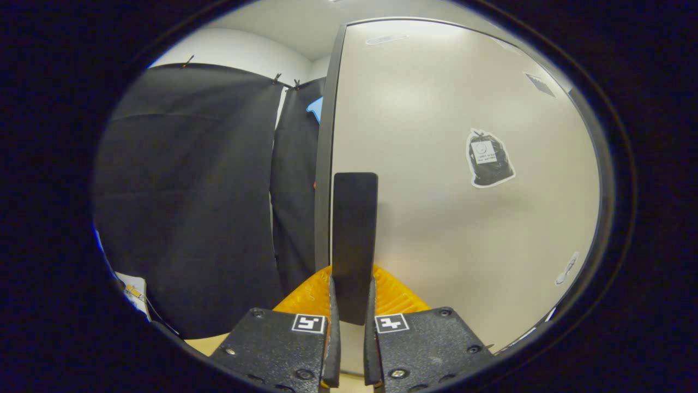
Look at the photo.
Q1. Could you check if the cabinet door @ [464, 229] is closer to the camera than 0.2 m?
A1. Yep.

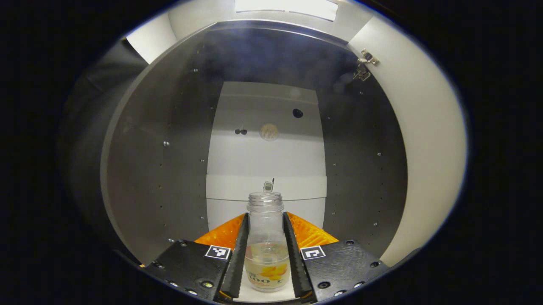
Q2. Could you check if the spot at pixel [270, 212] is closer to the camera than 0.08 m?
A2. Nope.

